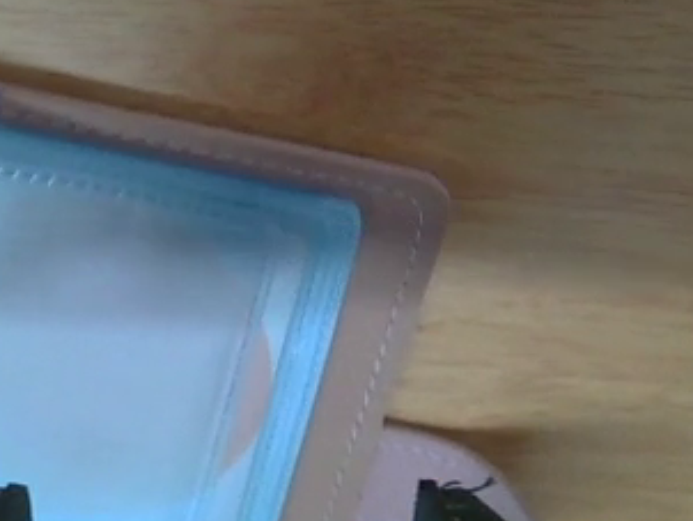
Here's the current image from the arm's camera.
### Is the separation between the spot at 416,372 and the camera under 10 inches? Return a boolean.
true

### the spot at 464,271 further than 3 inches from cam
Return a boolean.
true

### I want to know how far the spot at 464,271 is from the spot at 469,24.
Roughly 1.3 inches.

